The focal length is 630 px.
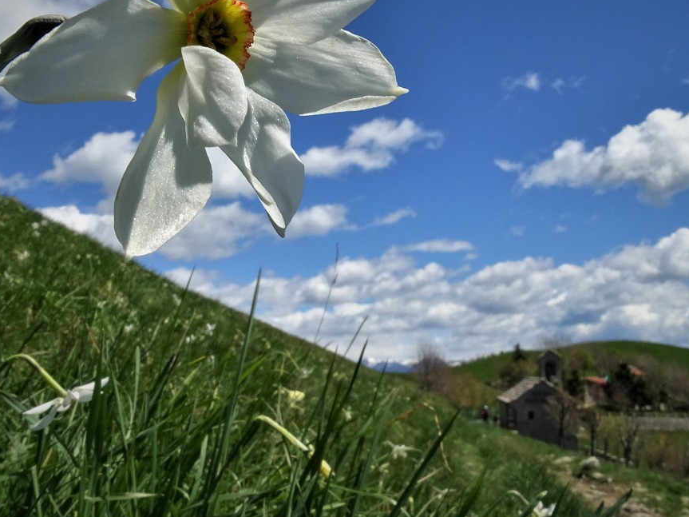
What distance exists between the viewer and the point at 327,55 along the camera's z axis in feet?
3.19

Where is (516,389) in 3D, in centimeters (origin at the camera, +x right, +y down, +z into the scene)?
(1738, 1311, 6388)

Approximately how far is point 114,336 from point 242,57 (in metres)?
2.74

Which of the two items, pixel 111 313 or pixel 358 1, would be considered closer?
pixel 358 1

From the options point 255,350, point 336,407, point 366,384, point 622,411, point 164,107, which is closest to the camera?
point 164,107

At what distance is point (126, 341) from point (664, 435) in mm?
72849

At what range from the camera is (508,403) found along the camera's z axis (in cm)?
6374

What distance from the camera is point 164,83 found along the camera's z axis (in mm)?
904

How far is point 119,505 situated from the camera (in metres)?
1.70

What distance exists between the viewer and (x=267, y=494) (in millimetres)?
1618

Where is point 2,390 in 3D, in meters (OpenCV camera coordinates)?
(-1.06, 0.40, 2.02)

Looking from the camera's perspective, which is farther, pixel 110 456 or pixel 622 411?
pixel 622 411

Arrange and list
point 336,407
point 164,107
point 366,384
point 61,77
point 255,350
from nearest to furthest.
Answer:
1. point 61,77
2. point 164,107
3. point 336,407
4. point 255,350
5. point 366,384

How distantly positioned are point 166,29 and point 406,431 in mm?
6694

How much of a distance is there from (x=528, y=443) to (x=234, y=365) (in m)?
21.3

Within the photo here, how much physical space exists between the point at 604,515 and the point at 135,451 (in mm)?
1291

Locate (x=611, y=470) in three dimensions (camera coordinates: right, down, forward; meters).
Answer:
(9.66, 7.60, 22.95)

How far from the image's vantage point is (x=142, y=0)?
82cm

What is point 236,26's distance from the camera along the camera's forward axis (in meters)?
0.97

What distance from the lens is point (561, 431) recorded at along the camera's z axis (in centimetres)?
5502

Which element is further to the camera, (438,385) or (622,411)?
(622,411)

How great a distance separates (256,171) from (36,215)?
1040cm

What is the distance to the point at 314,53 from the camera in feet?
3.20
